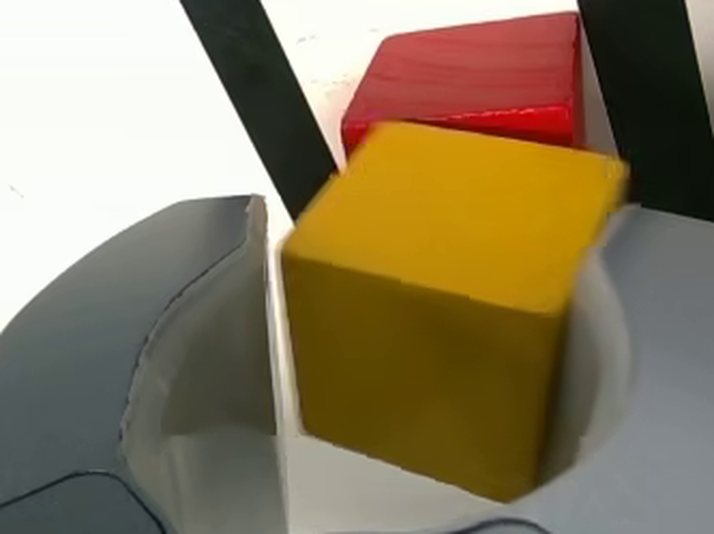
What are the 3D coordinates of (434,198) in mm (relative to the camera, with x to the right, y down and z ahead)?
(10, -10, 119)

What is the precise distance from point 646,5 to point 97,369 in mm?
133

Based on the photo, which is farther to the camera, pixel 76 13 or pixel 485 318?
pixel 76 13

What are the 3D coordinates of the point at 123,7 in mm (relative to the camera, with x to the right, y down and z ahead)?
(-54, -60, 190)

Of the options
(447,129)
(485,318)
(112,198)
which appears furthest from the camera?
(112,198)

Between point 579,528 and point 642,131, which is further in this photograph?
point 642,131

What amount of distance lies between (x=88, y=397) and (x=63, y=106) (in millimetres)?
151

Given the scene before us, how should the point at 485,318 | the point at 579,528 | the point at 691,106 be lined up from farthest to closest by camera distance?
the point at 691,106 > the point at 485,318 > the point at 579,528

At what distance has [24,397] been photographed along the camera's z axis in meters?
0.080

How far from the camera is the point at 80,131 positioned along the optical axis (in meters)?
0.214

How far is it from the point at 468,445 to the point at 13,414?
61 millimetres

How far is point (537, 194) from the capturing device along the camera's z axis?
11.8cm

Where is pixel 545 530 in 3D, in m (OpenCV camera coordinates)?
(0.014, 0.019, 0.063)

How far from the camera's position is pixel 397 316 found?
0.108 meters

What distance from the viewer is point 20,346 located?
0.286 ft

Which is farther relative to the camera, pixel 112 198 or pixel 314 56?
pixel 112 198

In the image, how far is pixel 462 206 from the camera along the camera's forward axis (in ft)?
0.384

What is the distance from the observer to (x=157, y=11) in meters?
0.189

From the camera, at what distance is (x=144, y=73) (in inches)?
7.88

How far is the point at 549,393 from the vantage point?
0.105 meters

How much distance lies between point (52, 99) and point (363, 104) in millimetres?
98

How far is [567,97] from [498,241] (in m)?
0.044

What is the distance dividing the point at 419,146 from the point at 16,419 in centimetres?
7.5
